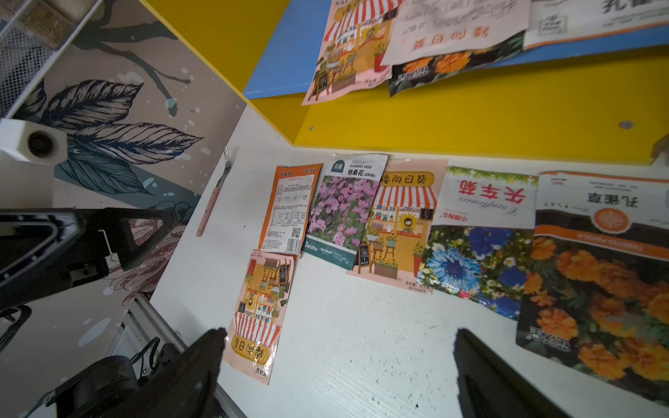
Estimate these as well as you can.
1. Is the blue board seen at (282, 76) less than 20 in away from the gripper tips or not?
yes
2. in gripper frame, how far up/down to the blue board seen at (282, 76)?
up by 3.7 in
